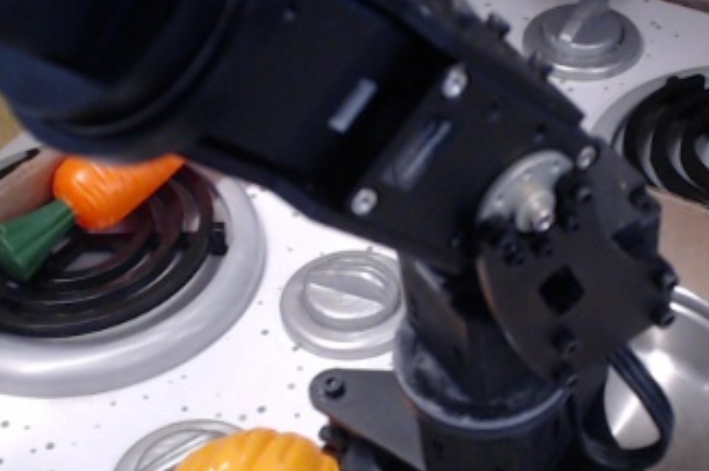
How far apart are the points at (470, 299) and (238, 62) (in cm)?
9.6
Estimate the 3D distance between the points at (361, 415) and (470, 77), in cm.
14.6
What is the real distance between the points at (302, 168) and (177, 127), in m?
0.037
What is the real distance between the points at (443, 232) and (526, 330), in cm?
3.5
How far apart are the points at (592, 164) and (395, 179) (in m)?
0.038
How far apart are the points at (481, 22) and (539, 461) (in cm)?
11.1
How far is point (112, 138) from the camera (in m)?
0.163
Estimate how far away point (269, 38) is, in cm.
15.8
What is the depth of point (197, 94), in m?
0.156
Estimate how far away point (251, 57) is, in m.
0.158
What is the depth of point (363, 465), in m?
0.333
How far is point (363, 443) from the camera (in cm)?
33.3
